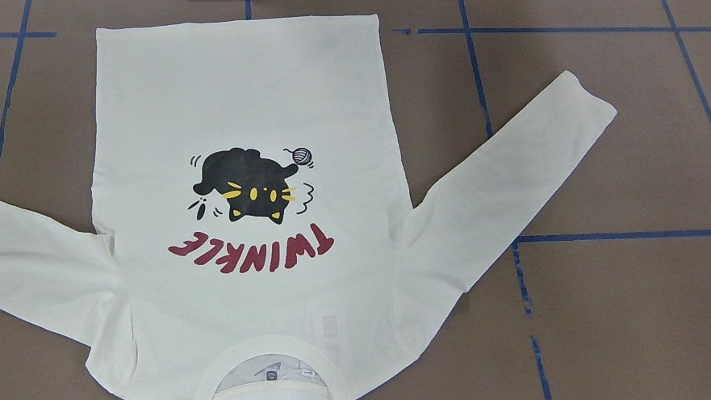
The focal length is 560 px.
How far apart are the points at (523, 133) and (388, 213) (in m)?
0.277
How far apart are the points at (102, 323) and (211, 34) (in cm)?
51.9
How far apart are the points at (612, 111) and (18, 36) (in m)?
1.038
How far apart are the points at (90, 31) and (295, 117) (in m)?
0.395
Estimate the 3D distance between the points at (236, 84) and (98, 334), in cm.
45.2
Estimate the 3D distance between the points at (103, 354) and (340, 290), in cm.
33.6
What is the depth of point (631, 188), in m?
0.909
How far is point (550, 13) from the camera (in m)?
1.061
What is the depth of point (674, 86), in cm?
99.7
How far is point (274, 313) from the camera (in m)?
0.792
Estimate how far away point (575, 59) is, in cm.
101.2
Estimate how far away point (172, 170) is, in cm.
87.4
